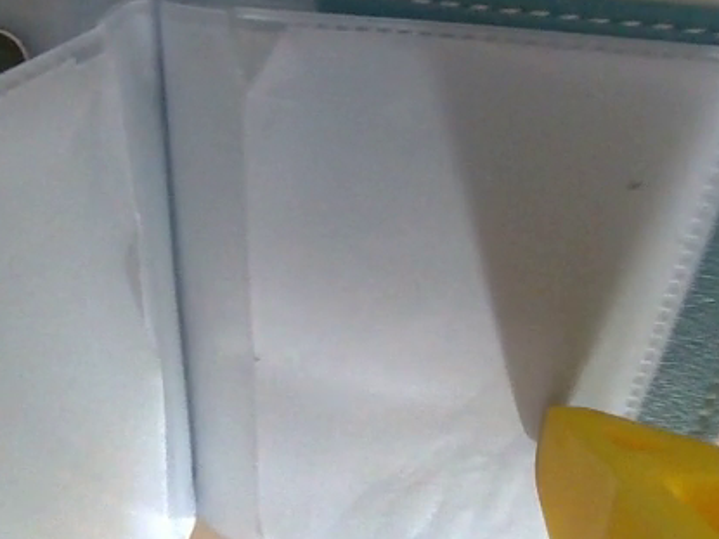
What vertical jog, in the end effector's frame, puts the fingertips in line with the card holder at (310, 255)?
Up by 2.6 centimeters.
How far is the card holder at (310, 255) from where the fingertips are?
About 2.7 centimeters.
